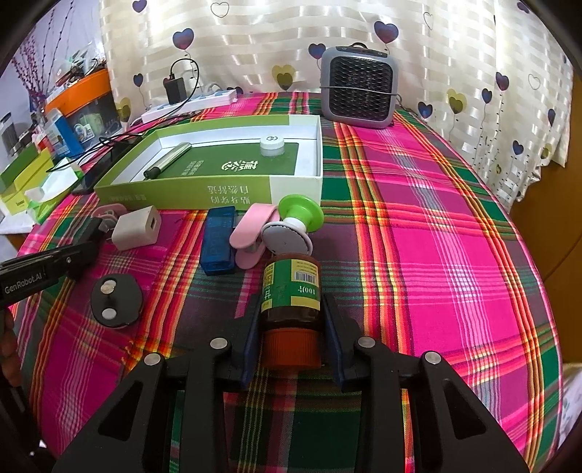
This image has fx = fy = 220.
- Set the gripper width for the brown pill bottle: how wide is it?
- A grasp on the brown pill bottle requires a jaw opening of about 1.1 inches.
- Which one is more distant from the lens: the box at [239, 183] or the grey heater?
- Checking the box at [239, 183] against the grey heater, the farther from the camera turns out to be the grey heater.
- distance from the blue block at [217, 257] to the grey heater at [358, 78]?
- Straight-line distance, the blue block at [217, 257] to the grey heater at [358, 78]: 12.0 inches.
- Which is the closer of the two, the brown pill bottle or the blue block at [217, 257]?
- Of the brown pill bottle and the blue block at [217, 257], the camera is closer to the brown pill bottle.
